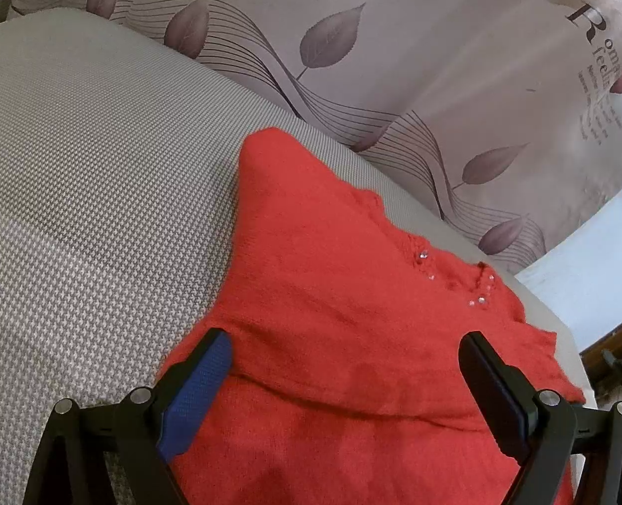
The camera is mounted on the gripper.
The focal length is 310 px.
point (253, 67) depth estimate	29.2 cm.
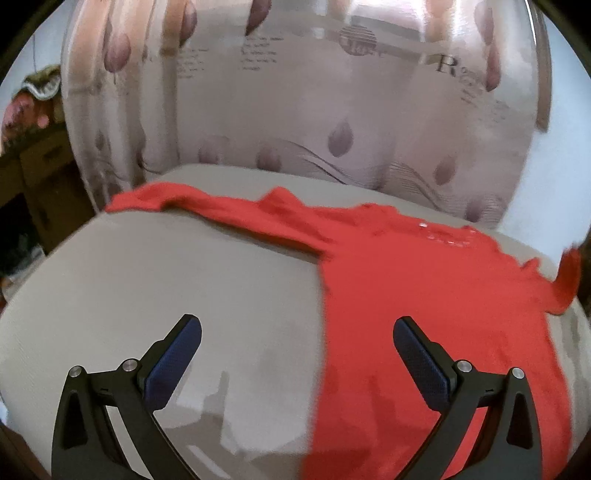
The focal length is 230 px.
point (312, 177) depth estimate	48.4 cm.
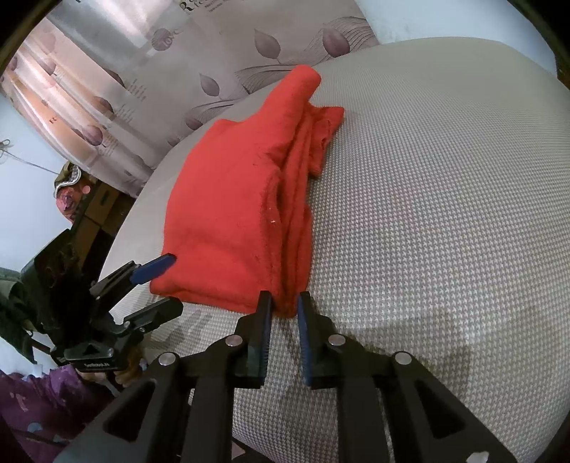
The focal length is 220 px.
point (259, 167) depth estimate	14.0 cm.
